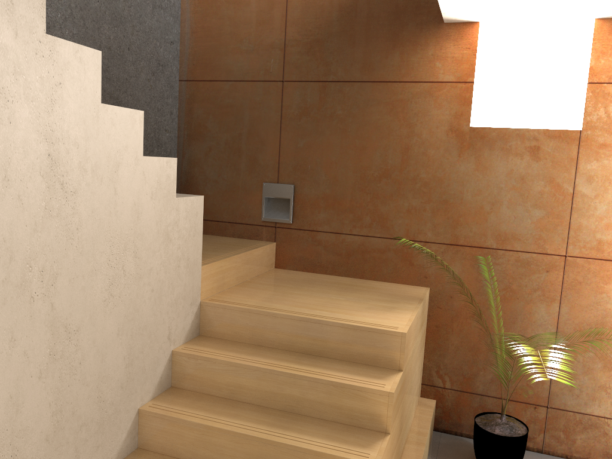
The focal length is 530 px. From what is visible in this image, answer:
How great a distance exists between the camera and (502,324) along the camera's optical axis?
3.20 m

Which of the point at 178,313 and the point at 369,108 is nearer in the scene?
the point at 178,313

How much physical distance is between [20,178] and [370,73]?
228 cm

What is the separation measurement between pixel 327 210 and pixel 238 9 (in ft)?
4.84

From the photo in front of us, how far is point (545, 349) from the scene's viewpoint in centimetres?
314

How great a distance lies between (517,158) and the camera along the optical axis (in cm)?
308

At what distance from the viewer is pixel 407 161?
3.29 meters

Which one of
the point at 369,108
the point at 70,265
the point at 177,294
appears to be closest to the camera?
the point at 70,265

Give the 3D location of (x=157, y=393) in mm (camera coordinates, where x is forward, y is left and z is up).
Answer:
(2417, 677, -748)

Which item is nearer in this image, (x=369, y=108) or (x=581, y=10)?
(x=581, y=10)

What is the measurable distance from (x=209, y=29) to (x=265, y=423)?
8.68 feet

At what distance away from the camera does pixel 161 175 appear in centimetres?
229

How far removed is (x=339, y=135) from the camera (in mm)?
3413

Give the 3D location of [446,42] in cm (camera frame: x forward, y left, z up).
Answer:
(315, -83, 111)

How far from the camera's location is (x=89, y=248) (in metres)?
1.91

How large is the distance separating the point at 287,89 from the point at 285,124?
8.9 inches

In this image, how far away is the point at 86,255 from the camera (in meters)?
1.90

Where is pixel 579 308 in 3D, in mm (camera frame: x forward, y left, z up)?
(3054, -1576, -456)

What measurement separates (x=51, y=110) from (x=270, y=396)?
1459mm

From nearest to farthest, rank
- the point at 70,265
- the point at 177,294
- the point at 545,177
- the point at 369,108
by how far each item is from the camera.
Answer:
the point at 70,265, the point at 177,294, the point at 545,177, the point at 369,108

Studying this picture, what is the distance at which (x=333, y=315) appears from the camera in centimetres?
259

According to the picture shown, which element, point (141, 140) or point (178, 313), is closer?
point (141, 140)

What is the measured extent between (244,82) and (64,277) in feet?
7.10
